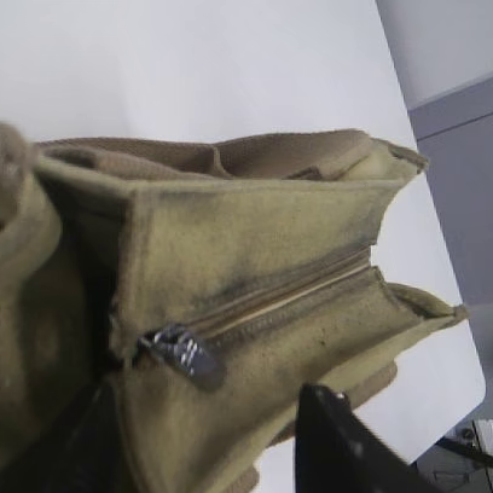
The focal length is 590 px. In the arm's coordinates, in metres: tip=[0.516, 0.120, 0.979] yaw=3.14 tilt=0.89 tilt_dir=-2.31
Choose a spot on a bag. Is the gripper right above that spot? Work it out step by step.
Bag: pixel (196, 274)
Going straight down, the gripper lands at: (167, 425)
Offset right in the image ≈ 0.005 m
Offset up in the image ≈ 0.035 m
Image right, in the arm's axes = (cos(yaw), sin(yaw)) = (cos(3.14), sin(3.14)) = (-1.000, 0.002)
Image up, in the arm's axes = (-sin(yaw), cos(yaw)) = (-0.002, -1.000)
Move = offset right * image right + offset up * image up = 0.005 * (-1.000, 0.002) + 0.035 * (-0.002, -1.000) = (-0.005, -0.035) m
Target = tip + move = (0.516, 0.120) + (-0.005, -0.035) = (0.511, 0.085) m
Distance to move = sqrt((-0.005)^2 + (-0.035)^2) = 0.035 m
Lined up (within 0.02 m)? 0.035 >= 0.02, so no
